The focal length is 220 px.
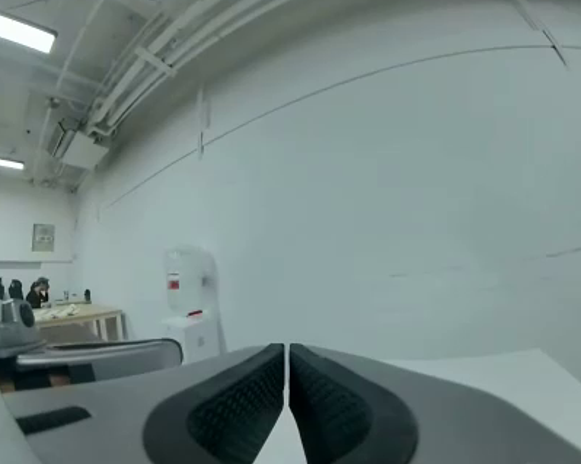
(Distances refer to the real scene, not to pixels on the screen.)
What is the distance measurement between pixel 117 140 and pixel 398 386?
3902mm

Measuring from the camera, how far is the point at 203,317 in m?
1.32

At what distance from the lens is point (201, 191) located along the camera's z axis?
1562 mm

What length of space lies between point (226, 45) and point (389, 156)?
1.83 meters

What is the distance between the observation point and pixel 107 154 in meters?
2.81

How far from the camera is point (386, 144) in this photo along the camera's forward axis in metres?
0.99

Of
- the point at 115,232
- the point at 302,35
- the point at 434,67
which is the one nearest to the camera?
the point at 434,67

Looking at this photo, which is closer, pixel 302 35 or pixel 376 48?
pixel 376 48

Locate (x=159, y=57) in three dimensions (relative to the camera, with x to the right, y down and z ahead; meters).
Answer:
(-1.000, -1.353, 1.280)

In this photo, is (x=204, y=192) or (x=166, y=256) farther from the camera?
(x=204, y=192)

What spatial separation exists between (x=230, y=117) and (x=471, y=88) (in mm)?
1496

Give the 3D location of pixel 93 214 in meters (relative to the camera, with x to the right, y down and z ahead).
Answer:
(-3.185, -0.294, 2.850)

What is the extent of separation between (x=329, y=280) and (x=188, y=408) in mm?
1069

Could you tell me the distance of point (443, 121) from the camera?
33.81 inches

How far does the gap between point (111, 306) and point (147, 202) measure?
1.64 m

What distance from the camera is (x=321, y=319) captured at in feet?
3.54

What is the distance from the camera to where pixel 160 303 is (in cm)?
175.1

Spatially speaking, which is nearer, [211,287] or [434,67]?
[434,67]

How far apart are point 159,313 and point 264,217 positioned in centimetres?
140.8

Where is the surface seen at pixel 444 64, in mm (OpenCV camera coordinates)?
(798, -864, 842)

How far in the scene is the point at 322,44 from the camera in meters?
1.18

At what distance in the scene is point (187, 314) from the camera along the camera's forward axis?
128.5 centimetres

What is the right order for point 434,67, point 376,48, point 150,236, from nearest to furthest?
1. point 434,67
2. point 376,48
3. point 150,236
